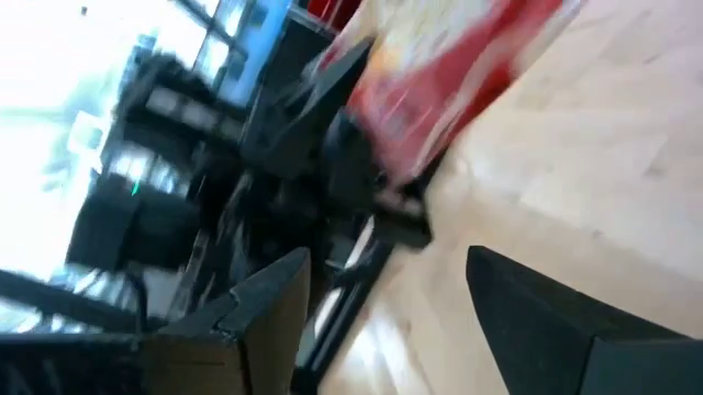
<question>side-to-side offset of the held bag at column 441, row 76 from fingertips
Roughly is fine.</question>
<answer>It comes to 2 centimetres to the right.</answer>
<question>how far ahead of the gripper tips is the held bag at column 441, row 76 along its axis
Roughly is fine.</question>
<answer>The held bag at column 441, row 76: 4 centimetres.</answer>
